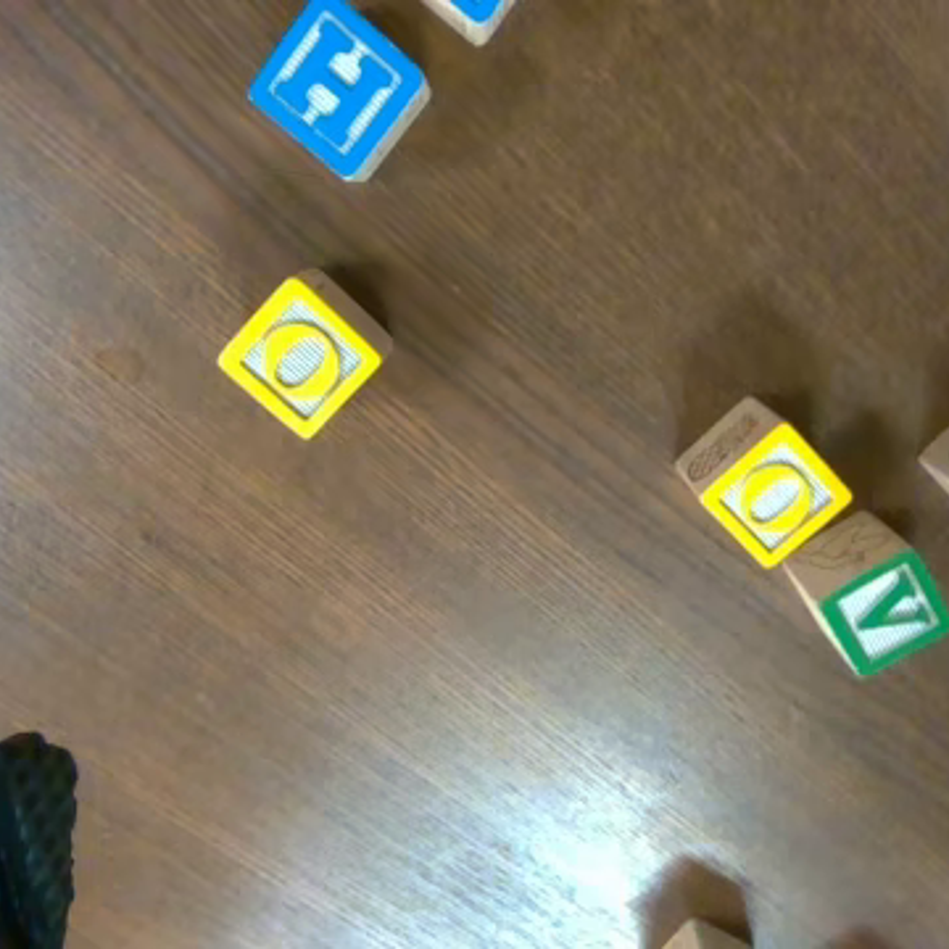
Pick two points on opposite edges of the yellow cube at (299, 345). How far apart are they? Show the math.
Real size ≈ 3.0 cm
Edges: (258, 309), (351, 391)
Apparent size = √((351 - 258)² + (391 - 309)²) = 124 px
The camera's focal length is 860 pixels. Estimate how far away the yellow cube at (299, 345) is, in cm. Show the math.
Distance from the camera = focal length · real size / apparent size = 860 · 3.0 / 124 = 20.8 cm
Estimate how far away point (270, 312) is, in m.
0.209
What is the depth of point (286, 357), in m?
0.212
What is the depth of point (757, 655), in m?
0.273
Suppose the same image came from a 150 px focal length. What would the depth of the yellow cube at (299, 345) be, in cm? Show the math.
Distance from the camera = focal length · real size / apparent size = 150 · 3.0 / 124 = 3.6 cm
